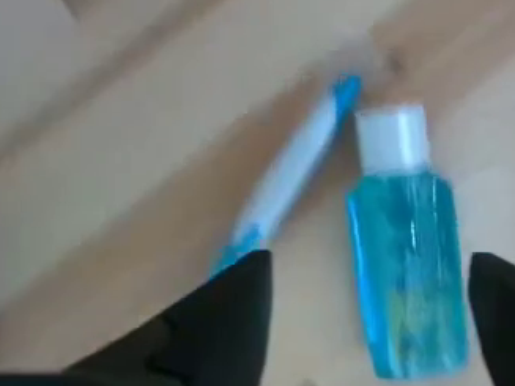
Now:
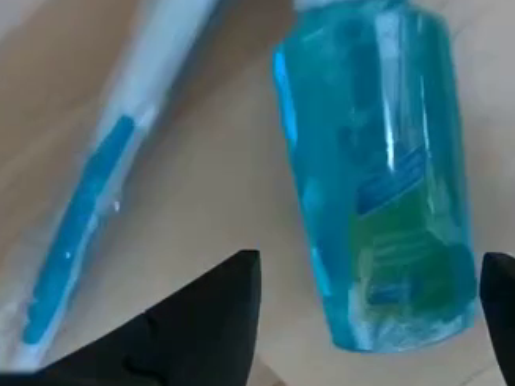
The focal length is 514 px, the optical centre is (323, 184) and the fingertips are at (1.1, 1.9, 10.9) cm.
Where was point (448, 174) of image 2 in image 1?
[453, 271]
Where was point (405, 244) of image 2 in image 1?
[425, 312]
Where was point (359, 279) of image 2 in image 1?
[396, 331]
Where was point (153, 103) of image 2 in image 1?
[271, 221]
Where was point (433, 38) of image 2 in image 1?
[442, 191]
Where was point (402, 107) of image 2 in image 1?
[423, 231]
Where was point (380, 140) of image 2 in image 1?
[410, 249]
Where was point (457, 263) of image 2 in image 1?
[461, 321]
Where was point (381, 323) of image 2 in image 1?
[409, 360]
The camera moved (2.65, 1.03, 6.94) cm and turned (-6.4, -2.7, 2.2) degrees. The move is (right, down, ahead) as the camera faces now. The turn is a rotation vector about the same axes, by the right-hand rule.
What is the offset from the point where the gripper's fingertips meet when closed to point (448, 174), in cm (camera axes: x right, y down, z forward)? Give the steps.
Match in image 1: (453, 271)
Lens distortion: small
With the camera's turn undone = (453, 271) rotated by (6.4, 2.7, -2.2) degrees = (480, 208)
Shift in y = 208 - 174 = 34 px
Pixels from centre = 208 - 184 = 24 px
Depth = (focal length * move down - pixels from centre * move ahead) / shift = (514 * 1.03 - 24 * 6.94) / 34 = (529.42 - 166.56) / 34 = 362.86 / 34 = 10.7 cm
Right of the camera = (x - centre x) * depth / focal length = (448 - 323) * 10.7 / 514 = 2.6 cm
Down from the camera = (y - centre y) * depth / focal length = (174 - 184) * 10.7 / 514 = -0.2 cm
Offset = (right, down, depth) - fingertips = (2.6, -0.2, 10.7) - (1.1, 1.9, 10.9) = (1.5, -2.1, -0.2) cm
Between the fingers? no
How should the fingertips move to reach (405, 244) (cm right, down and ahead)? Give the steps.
Match in image 1: (425, 312)
Lens distortion: small
With the camera's turn undone = (425, 312) rotated by (6.4, 2.7, -2.2) degrees = (452, 249)
Shift in x = 452 - 405 = 47 px
Pixels from centre = 452 - 323 = 129 px
Depth = (focal length * move right - pixels from centre * move ahead) / shift = (514 * 2.65 - 129 * 6.94) / 47 = (1362.1 - 895.26) / 47 = 466.84 / 47 = 9.9 cm
Right of the camera = (x - centre x) * depth / focal length = (405 - 323) * 9.9 / 514 = 1.6 cm
Down from the camera = (y - centre y) * depth / focal length = (244 - 184) * 9.9 / 514 = 1.2 cm
Offset = (right, down, depth) - fingertips = (1.6, 1.2, 9.9) - (1.1, 1.9, 10.9) = (0.5, -0.7, -1.0) cm
Between the fingers? maybe
